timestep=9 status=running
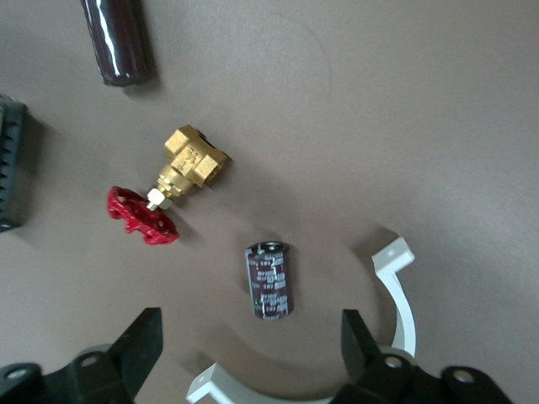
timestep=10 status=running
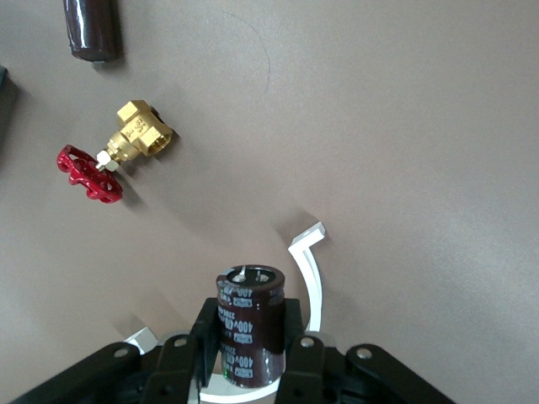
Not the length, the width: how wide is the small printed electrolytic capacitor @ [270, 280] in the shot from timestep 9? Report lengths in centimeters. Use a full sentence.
Width-wise, the small printed electrolytic capacitor @ [270, 280] in the shot from timestep 9 comes in at 2.7 centimetres.
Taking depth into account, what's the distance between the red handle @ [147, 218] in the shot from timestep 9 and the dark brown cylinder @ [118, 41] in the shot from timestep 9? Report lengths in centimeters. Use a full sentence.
Measured point to point, the red handle @ [147, 218] in the shot from timestep 9 and the dark brown cylinder @ [118, 41] in the shot from timestep 9 are 10.8 centimetres apart.
